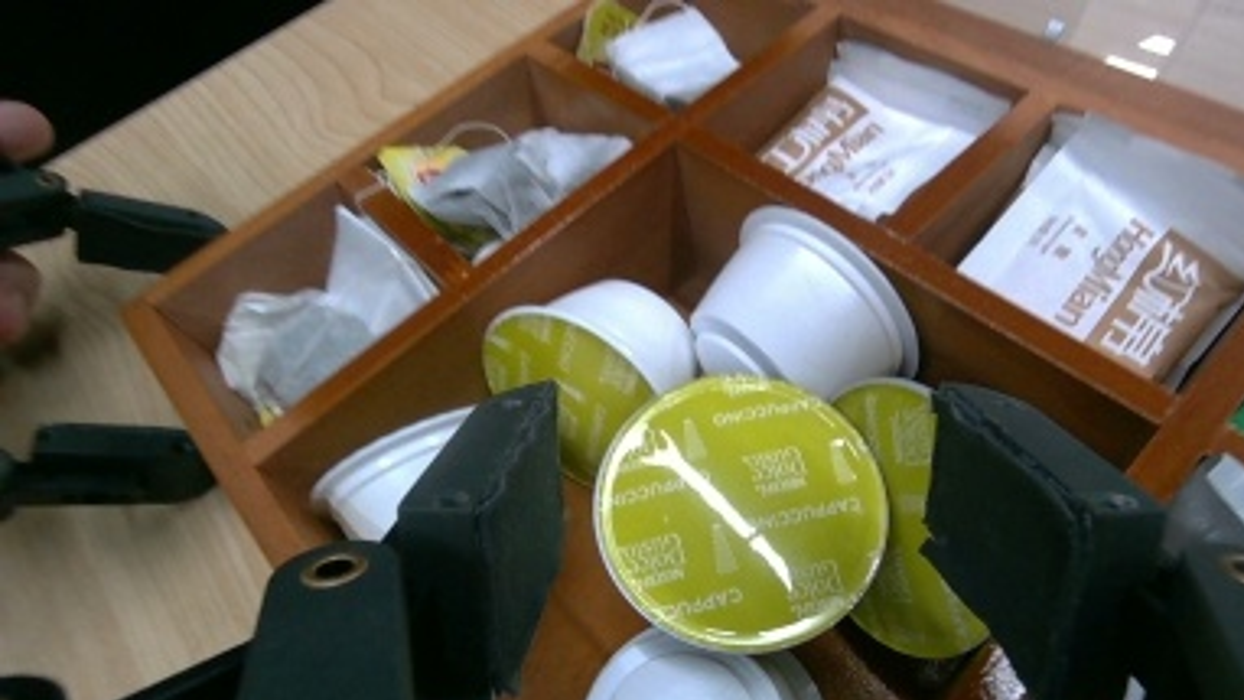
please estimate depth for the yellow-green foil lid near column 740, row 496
Depth: 0.127 meters.

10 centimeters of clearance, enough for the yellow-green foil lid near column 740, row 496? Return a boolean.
True

